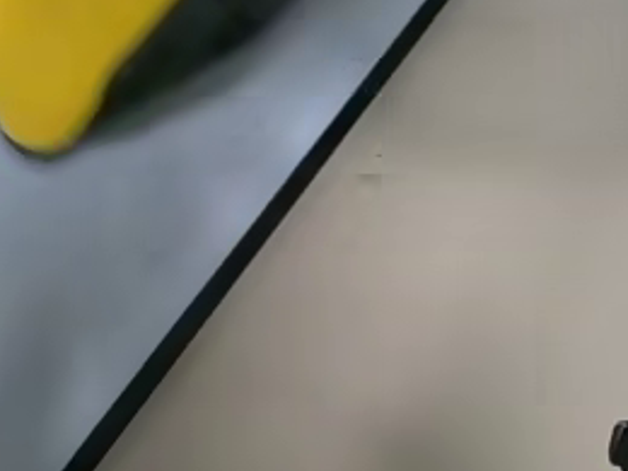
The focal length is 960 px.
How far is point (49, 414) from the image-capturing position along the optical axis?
0.540 feet

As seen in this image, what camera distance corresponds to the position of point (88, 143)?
18.1 cm

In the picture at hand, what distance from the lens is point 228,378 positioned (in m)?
0.18

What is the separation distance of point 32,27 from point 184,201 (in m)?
0.04

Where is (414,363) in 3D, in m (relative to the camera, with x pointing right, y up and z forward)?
(0.020, -0.026, 0.191)

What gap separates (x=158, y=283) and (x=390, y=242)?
0.168 ft

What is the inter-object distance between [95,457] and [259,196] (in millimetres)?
64

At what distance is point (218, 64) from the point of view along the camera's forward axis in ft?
0.66

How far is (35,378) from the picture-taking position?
6.50 inches

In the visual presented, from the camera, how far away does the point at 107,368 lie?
0.17 meters

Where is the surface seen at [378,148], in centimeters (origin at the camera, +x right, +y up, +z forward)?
(1.3, 1.8, 21.4)

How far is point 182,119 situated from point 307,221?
0.03 m

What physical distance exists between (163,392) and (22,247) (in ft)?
0.12

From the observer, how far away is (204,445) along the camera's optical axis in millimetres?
173

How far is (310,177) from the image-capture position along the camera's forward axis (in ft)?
0.68

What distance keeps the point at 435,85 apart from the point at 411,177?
1.02 inches

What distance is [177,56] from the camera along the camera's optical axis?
17.2 centimetres

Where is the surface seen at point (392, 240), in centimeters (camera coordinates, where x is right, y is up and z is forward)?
(1.6, -0.1, 20.5)
